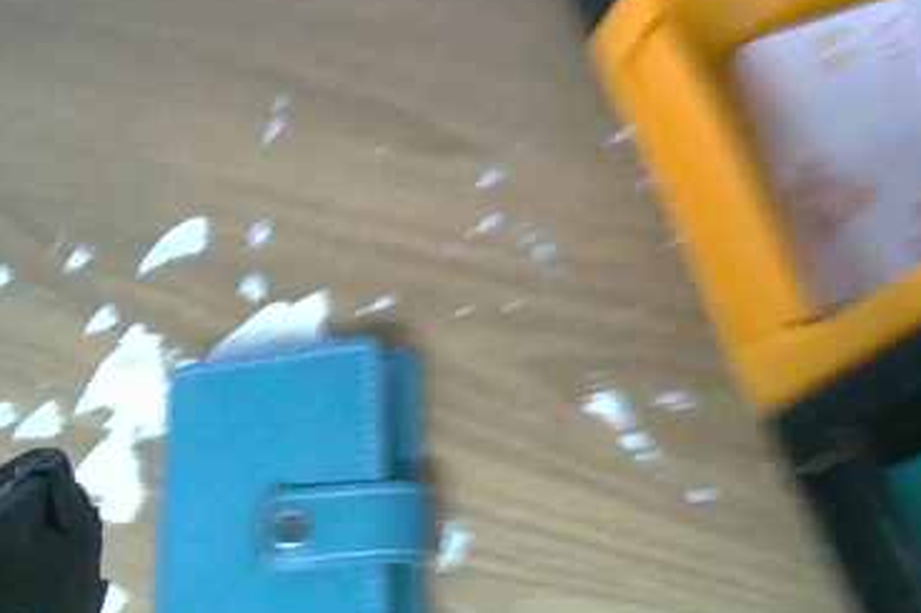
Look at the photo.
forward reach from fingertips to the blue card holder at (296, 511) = 12.9 centimeters
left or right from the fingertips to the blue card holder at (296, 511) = left
